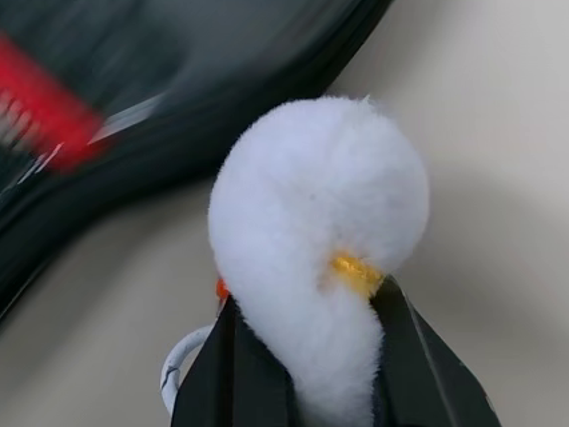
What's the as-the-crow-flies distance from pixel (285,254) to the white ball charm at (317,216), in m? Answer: Around 0.007 metres.
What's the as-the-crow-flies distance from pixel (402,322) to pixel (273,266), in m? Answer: Around 0.020 metres.
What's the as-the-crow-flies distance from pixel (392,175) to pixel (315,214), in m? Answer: Around 0.011 metres.
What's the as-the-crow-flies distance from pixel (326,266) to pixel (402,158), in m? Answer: Around 0.018 metres.
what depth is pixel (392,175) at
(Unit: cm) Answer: Around 7.0 centimetres.
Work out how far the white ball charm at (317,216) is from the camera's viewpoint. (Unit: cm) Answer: Around 6.8 centimetres.
